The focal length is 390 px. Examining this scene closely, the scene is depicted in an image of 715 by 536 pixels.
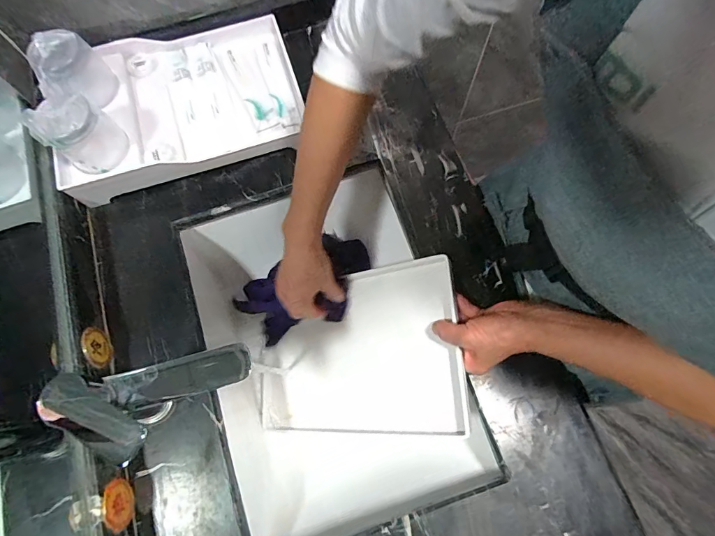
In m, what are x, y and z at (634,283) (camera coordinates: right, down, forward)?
(0.196, 0.011, 0.278)

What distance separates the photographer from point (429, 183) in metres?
0.557

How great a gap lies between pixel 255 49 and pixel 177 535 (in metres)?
0.652

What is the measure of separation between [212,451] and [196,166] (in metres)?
0.362

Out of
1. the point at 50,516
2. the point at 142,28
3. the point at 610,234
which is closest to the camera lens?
the point at 610,234

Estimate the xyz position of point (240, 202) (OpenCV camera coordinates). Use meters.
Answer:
(-0.164, -0.092, 0.550)

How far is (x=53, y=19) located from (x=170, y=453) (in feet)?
1.903

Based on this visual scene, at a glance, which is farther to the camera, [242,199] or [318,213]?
[242,199]

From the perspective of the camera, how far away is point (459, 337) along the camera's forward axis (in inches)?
17.00

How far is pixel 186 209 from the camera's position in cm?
54.6

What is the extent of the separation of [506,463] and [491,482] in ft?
0.090

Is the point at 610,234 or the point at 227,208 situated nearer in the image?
the point at 610,234

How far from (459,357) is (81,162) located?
0.524 m

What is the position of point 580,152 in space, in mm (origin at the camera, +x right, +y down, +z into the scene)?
(139, -72, 246)

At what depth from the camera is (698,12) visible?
0.530 feet

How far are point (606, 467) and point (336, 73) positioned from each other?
50.3 cm

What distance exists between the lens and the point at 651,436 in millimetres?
571

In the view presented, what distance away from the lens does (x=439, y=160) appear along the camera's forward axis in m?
0.561

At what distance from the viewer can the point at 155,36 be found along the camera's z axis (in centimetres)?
56.8

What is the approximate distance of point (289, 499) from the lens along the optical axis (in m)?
0.540

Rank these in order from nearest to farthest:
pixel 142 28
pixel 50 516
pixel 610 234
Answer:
1. pixel 610 234
2. pixel 50 516
3. pixel 142 28

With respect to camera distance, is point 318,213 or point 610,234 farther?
point 318,213

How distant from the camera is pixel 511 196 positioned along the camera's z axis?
461 mm
